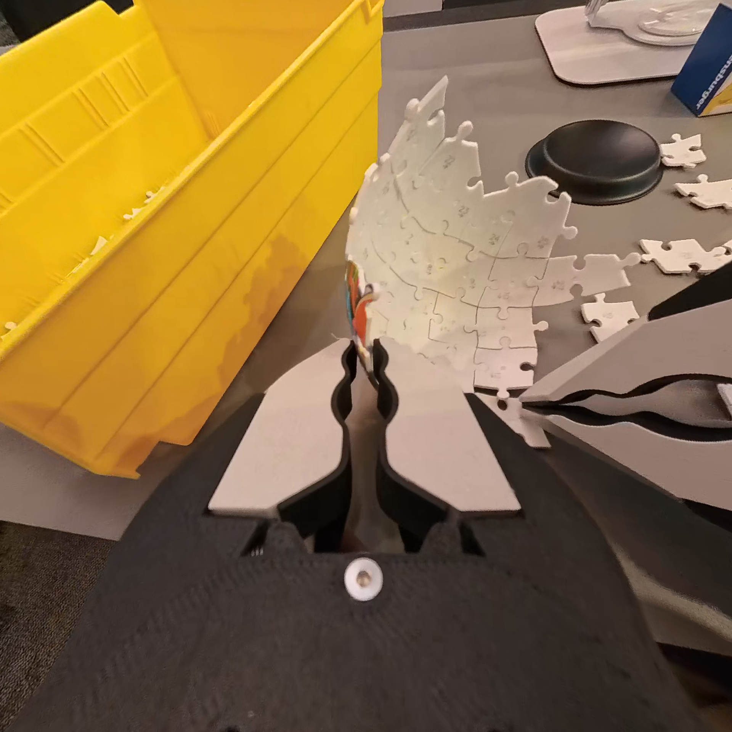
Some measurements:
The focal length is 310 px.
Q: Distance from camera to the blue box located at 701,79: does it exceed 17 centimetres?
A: Yes.
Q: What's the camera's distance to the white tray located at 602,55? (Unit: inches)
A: 11.4
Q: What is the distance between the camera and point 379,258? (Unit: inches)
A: 5.5
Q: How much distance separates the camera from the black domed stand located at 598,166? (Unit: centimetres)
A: 21.0
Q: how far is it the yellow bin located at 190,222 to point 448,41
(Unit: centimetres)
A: 42.5
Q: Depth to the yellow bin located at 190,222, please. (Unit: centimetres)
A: 11.5
